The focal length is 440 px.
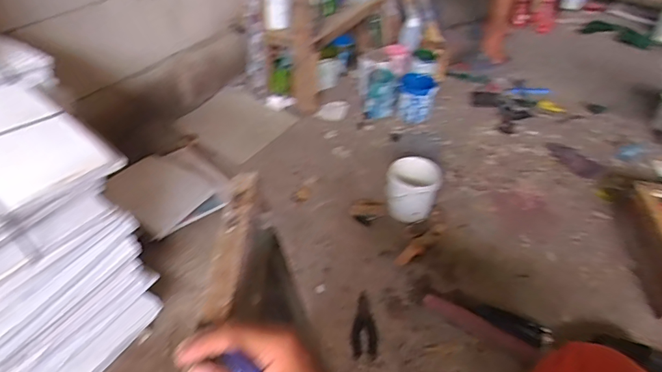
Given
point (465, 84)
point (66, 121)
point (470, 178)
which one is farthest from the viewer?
point (465, 84)

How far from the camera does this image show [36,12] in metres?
0.960

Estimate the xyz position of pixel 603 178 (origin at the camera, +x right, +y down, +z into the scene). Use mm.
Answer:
(748, -21, 1210)

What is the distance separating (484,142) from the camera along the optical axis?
1336mm

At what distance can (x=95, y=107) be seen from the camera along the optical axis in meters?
1.146

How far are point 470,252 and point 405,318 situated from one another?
239 mm

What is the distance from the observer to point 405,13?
1544 millimetres

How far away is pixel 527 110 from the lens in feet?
4.764

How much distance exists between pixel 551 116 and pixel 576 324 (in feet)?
2.525

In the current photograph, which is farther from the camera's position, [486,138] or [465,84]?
[465,84]

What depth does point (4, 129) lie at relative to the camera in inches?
22.03

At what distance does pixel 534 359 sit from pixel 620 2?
1.848 m

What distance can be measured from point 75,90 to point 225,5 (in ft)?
1.564

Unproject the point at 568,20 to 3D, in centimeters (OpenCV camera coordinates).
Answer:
(100.8, -70.4, 187.7)

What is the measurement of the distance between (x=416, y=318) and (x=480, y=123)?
0.740 m

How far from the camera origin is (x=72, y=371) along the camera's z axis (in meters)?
0.714

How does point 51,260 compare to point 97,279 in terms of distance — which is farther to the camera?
point 97,279

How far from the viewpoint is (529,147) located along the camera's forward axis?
4.269 ft

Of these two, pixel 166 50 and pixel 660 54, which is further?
pixel 660 54

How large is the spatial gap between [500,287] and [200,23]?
41.80 inches

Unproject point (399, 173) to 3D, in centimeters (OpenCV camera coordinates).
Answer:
(17.0, -3.0, 109.5)

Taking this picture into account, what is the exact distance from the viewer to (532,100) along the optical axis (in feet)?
4.880

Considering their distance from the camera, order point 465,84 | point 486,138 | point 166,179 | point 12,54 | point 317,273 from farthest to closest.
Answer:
point 465,84 → point 486,138 → point 166,179 → point 317,273 → point 12,54
